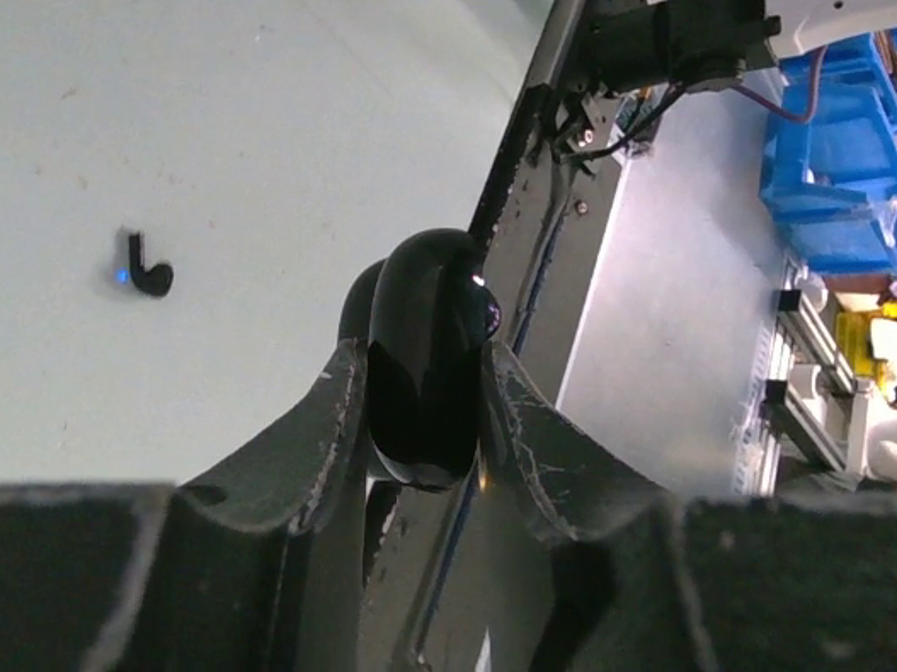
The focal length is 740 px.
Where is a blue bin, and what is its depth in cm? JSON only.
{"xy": [838, 194], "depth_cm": 80.2}
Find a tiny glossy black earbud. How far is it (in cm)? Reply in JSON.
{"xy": [150, 279], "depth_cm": 33.0}
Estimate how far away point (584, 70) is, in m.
0.577
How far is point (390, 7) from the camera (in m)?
0.448
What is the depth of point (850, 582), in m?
0.032
